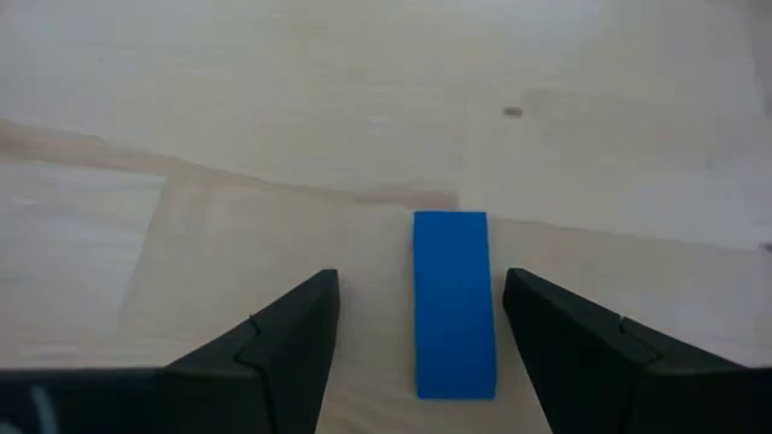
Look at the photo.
[INFO] the blue eraser near (x=455, y=303) sideways correction: 0.7cm right.
